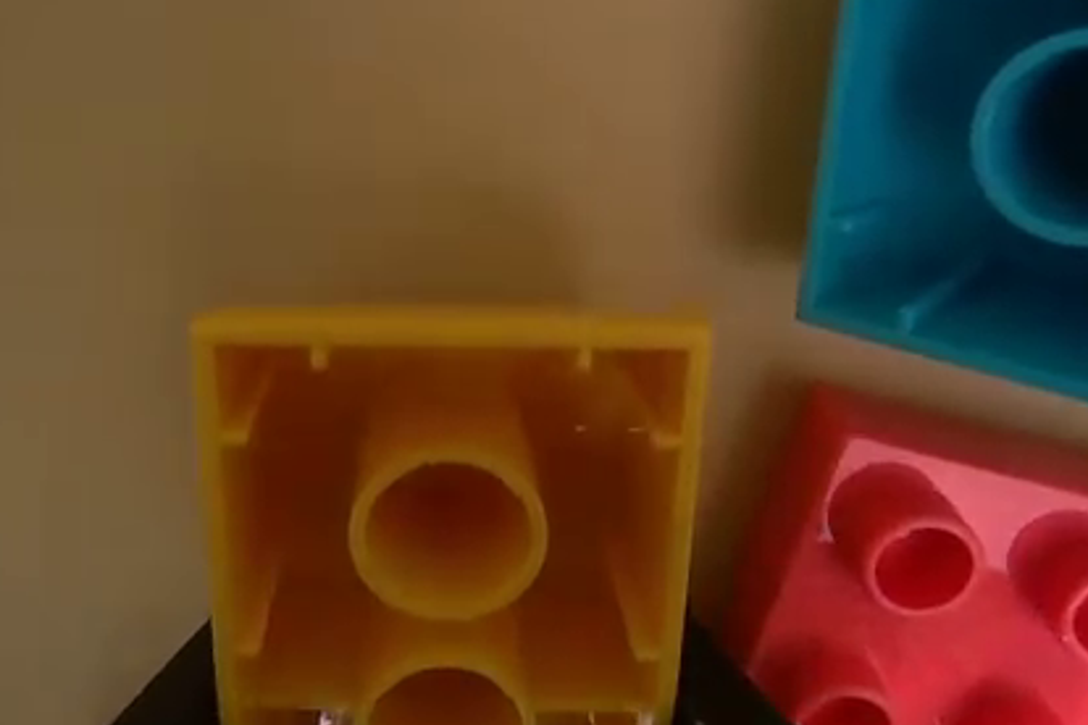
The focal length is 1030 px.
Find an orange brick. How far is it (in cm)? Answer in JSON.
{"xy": [445, 650], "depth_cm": 7.0}
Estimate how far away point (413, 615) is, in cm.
6.9
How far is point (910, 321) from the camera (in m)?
0.071
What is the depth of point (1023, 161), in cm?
6.7
